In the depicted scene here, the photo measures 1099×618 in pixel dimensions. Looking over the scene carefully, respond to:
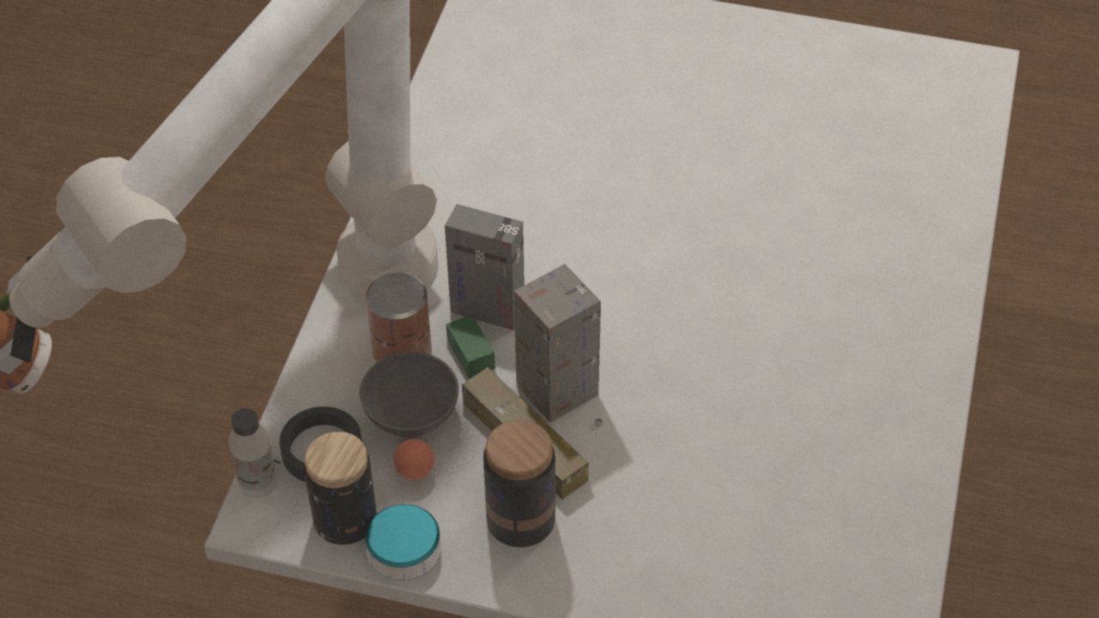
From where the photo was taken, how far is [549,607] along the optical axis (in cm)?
208.1

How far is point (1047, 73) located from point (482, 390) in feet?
6.399

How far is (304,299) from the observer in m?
3.369

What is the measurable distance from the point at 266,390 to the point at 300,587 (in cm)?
40.8

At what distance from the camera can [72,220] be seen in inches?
75.49

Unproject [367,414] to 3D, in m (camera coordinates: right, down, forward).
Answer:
(-0.214, 0.124, 2.199)

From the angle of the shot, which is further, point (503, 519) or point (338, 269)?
point (338, 269)

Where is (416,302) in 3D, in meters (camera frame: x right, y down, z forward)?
(-0.158, -0.008, 2.226)

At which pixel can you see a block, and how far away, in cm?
[470, 346], 228.1 cm

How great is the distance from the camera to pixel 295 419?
2.221 m

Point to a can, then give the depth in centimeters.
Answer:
(398,315), 221.4 centimeters

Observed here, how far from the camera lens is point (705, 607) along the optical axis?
2080 mm

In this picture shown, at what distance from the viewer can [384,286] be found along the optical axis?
7.357 feet

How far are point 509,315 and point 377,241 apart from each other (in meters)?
0.188

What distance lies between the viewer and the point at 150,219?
6.187 ft

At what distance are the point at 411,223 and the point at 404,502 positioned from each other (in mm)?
354

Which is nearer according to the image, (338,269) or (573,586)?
(573,586)

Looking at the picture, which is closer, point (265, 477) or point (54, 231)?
point (265, 477)

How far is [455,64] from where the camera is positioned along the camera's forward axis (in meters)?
2.658
